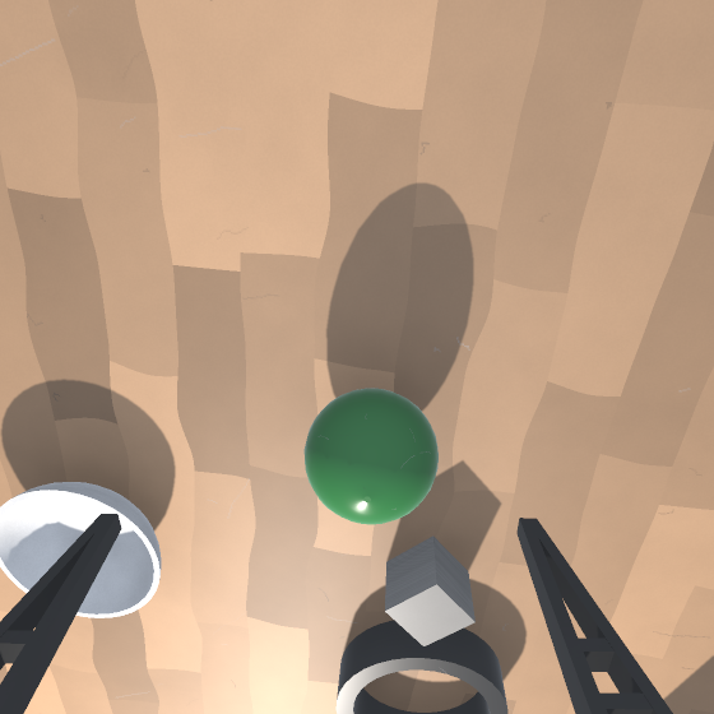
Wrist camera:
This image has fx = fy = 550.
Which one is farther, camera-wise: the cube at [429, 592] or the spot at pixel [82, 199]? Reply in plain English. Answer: Of the cube at [429, 592] and the spot at pixel [82, 199], the more remote from the camera is the cube at [429, 592].
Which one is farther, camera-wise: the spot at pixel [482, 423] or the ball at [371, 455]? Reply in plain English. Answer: Of the spot at pixel [482, 423] and the ball at [371, 455], the more remote from the camera is the spot at pixel [482, 423].
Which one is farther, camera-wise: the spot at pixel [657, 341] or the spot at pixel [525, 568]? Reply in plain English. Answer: Of the spot at pixel [657, 341] and the spot at pixel [525, 568], the more remote from the camera is the spot at pixel [525, 568].
